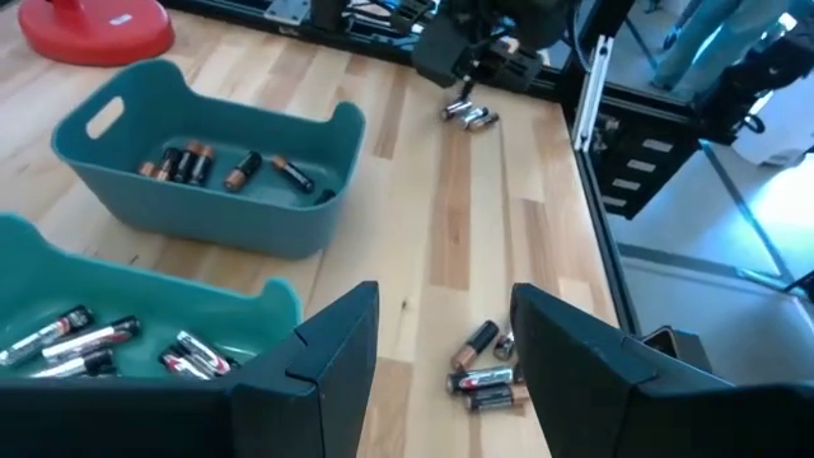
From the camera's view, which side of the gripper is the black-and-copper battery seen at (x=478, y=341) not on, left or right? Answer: Left
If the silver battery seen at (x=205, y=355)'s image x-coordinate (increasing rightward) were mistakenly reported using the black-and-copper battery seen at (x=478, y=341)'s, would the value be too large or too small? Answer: Too large
